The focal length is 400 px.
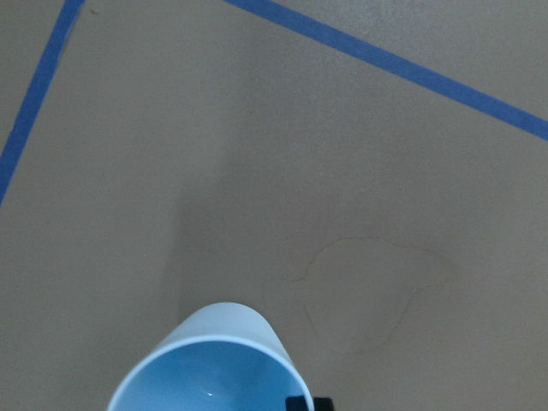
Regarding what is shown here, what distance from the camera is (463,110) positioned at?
222 millimetres

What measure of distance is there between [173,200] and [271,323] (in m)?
0.088

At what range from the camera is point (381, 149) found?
22.2 cm

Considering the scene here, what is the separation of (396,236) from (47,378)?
0.692 ft

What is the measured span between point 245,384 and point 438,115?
0.186 m

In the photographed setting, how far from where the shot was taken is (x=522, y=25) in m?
0.222

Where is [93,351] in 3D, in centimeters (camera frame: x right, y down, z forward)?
(-10.1, 8.2, 22.0)

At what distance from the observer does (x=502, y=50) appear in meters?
0.222

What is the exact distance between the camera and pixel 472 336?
0.228 m

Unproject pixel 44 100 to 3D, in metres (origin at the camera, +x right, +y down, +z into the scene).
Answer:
(-0.125, -0.056, 0.214)

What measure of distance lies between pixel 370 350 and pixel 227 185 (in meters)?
0.125

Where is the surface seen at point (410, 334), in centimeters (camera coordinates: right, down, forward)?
(7.8, 7.5, 22.7)

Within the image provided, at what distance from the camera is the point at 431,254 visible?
225mm

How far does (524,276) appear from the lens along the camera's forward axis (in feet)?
0.748

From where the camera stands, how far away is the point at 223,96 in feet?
0.712

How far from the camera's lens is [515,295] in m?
0.228

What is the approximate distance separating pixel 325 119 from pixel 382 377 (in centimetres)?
15.1

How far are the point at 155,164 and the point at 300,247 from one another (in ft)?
0.304
